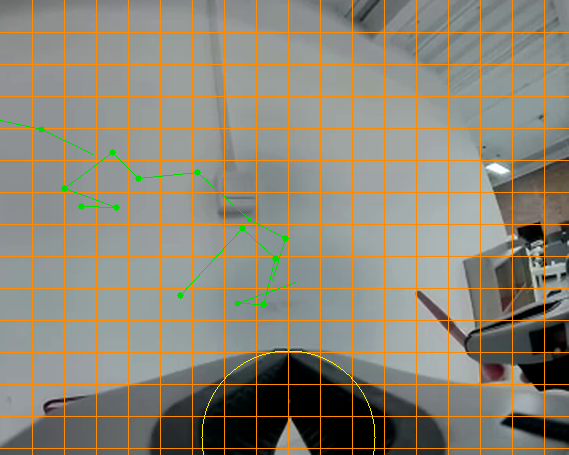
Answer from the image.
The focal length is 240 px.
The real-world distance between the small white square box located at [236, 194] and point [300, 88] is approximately 501 mm.
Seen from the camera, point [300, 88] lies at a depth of 747 mm.
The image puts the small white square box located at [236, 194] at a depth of 492 mm.
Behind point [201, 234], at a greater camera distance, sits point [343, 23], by 625 mm.
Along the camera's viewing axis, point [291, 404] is 96 mm out.
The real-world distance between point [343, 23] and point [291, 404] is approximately 1637 mm.
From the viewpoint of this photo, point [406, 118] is 1044 mm away.
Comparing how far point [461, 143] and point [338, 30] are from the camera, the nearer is point [338, 30].
